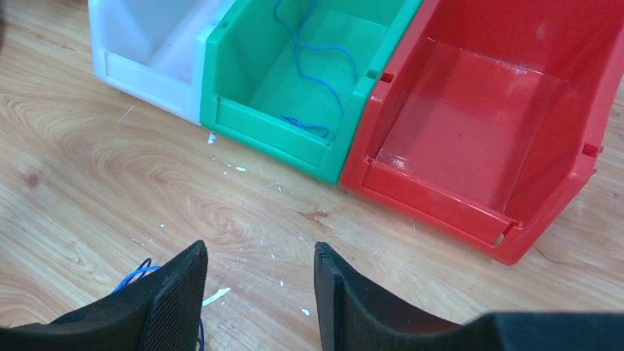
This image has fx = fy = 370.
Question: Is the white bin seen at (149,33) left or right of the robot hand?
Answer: For alignment with the white bin seen at (149,33), the direction of travel is left.

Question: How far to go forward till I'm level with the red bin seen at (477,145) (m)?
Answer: The red bin seen at (477,145) lies ahead of the gripper tips, along the gripper axis, by 0.134 meters.

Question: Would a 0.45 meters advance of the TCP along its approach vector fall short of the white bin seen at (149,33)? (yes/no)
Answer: No

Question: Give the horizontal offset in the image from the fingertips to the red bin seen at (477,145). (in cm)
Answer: The lateral shift required before the jaws line up with the red bin seen at (477,145) is 16.0 centimeters to the right.

